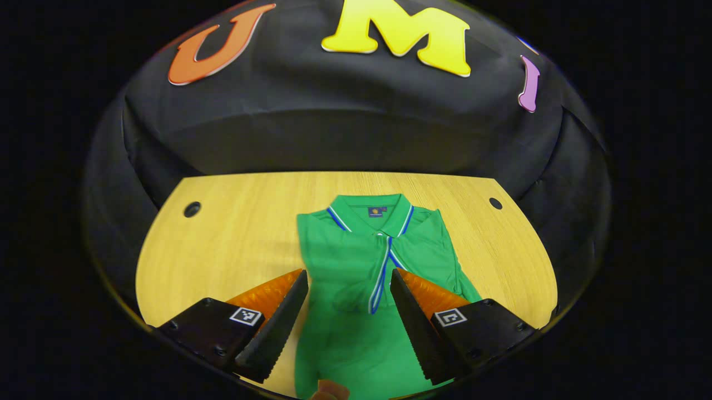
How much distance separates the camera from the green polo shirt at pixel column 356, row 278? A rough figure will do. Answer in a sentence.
The image puts the green polo shirt at pixel column 356, row 278 at a depth of 241 mm.
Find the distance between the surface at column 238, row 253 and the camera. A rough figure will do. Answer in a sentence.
In this image, the depth of the surface at column 238, row 253 is roughly 251 mm.
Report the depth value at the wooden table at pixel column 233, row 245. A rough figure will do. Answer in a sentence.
The camera is separated from the wooden table at pixel column 233, row 245 by 260 mm.
